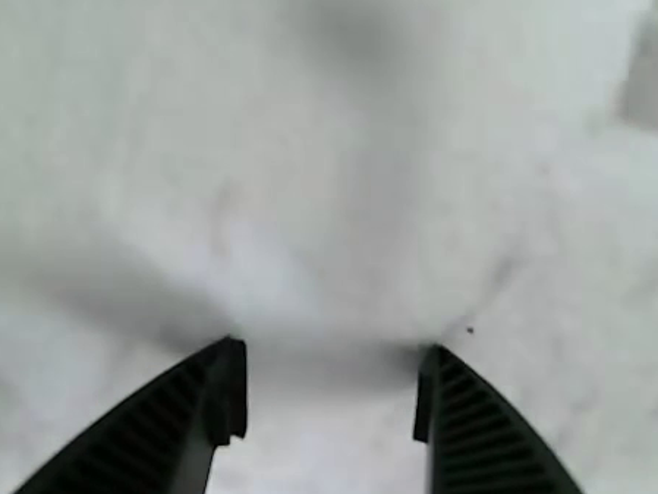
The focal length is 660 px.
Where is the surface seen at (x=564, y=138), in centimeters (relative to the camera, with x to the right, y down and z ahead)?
(3.5, -1.6, 10.4)

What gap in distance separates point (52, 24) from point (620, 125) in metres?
0.083

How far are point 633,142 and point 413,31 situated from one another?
0.039m

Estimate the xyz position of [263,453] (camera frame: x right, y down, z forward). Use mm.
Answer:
(-14, 45, 143)

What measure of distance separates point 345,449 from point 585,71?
8.9 cm

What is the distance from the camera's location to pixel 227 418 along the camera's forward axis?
4.64 inches

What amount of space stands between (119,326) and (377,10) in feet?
0.230

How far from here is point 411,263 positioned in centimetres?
11.6

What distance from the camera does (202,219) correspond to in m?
0.107

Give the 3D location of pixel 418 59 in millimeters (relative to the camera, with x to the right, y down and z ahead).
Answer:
(12, -26, 95)

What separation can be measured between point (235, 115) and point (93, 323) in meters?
0.049

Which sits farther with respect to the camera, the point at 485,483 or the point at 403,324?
the point at 403,324

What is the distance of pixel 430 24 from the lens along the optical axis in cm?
9.3

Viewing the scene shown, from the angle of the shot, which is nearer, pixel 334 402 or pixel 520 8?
pixel 520 8

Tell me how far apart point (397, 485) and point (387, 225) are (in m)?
0.071

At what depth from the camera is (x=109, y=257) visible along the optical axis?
11.0 centimetres

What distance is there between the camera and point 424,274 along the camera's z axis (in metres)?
0.118

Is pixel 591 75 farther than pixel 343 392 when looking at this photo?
No

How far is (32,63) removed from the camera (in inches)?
3.56

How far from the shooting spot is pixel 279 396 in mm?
133

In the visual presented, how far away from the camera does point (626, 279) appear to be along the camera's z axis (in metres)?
0.120
